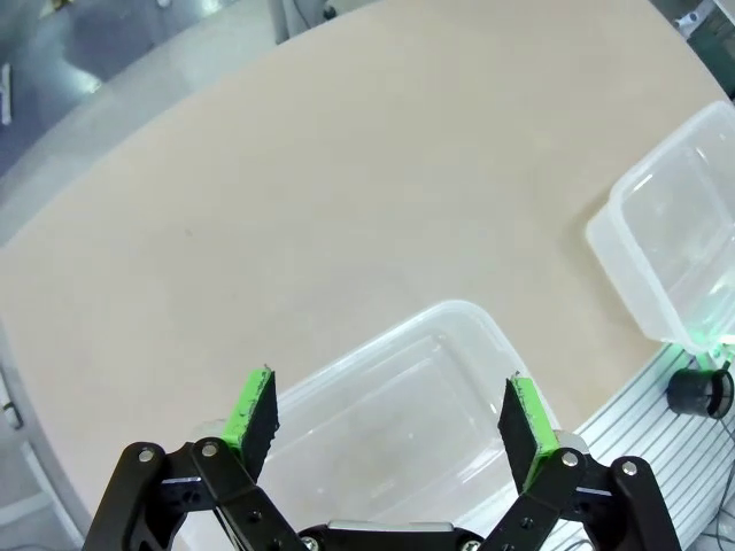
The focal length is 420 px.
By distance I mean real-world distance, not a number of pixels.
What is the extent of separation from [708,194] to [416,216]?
0.460m

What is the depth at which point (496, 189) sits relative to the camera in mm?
453

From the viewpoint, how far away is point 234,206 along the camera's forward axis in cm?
44.5

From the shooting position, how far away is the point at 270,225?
44.2 centimetres

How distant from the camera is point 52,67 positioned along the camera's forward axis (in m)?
1.407

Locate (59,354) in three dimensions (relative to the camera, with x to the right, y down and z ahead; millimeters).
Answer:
(-383, 90, 412)

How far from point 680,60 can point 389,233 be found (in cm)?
63.0

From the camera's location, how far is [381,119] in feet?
1.524

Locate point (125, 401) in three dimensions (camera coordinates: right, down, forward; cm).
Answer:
(-27.6, 13.7, 40.7)

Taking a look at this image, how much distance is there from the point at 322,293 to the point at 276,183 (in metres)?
0.135

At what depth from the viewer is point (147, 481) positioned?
81 mm

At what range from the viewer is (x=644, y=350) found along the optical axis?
0.428 meters

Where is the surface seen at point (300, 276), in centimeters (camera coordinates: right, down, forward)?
(-7.1, -0.6, 43.4)

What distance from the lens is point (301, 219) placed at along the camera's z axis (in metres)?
0.443

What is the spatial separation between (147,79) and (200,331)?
1.499 meters

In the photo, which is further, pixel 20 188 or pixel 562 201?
pixel 20 188

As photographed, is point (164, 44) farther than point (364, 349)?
Yes

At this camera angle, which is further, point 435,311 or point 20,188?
point 20,188

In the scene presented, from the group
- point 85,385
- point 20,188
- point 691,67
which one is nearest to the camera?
point 85,385

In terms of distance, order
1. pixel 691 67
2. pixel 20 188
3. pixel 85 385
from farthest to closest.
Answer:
pixel 20 188 > pixel 691 67 > pixel 85 385

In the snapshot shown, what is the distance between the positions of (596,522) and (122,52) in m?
2.062

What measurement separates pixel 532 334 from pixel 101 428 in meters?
0.507

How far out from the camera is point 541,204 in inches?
17.79
